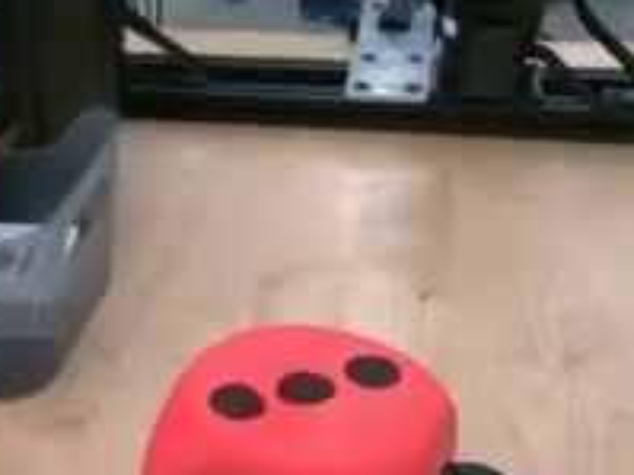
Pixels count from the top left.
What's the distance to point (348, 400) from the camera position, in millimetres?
Approx. 312mm.
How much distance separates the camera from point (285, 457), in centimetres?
Approx. 28.9cm.
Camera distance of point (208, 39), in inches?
Approx. 31.0in.
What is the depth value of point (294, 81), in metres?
Approx. 0.707m.
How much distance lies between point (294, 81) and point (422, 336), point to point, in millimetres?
Approx. 276mm.
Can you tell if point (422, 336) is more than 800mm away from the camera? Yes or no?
No.
